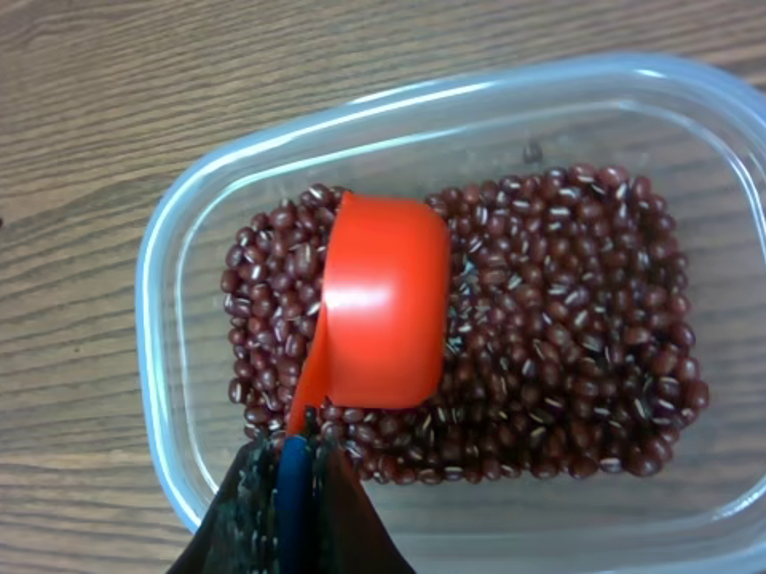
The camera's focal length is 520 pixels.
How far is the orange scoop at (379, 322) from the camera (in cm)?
13.5
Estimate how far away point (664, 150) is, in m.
0.17
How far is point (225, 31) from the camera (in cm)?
22.3
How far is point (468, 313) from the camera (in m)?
0.16
